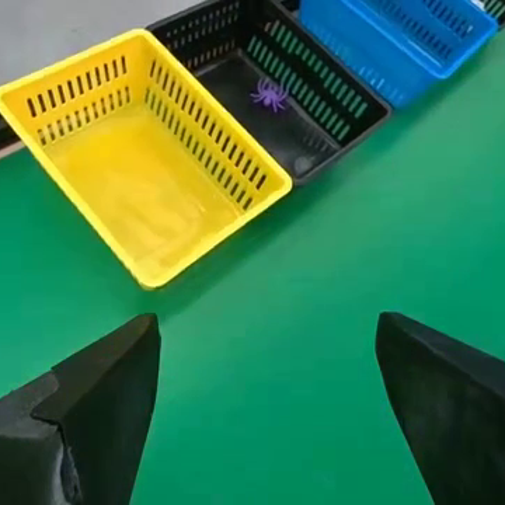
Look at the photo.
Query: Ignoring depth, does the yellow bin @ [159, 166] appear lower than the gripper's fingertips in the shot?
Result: no
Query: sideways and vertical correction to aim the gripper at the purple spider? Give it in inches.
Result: 1.0 inches right, then 2.1 inches up
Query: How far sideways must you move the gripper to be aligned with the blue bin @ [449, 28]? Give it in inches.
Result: 7.7 inches right
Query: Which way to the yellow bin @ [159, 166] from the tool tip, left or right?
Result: left
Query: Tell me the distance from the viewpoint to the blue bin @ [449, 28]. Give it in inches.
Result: ~16.6 inches
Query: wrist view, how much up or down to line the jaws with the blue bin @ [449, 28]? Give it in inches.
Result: 4.5 inches up
